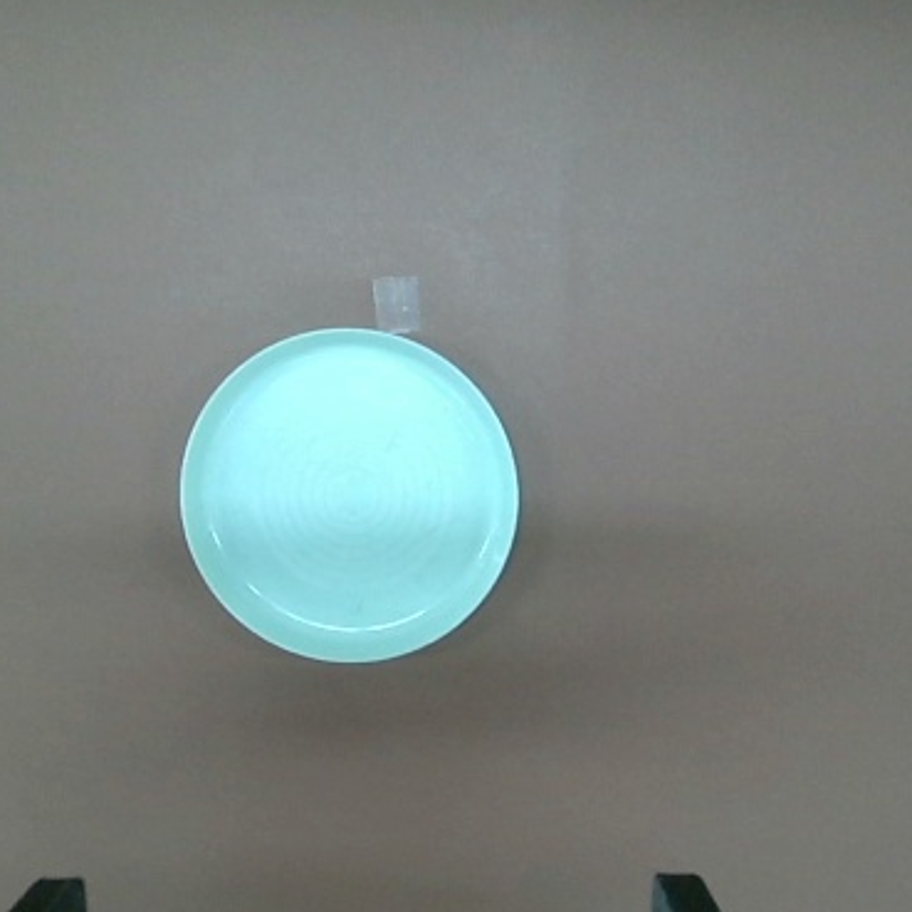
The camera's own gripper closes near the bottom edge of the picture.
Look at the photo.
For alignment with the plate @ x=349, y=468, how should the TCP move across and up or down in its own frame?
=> left 3.5 cm / up 6.6 cm
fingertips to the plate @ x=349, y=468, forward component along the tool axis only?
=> 37.9 cm
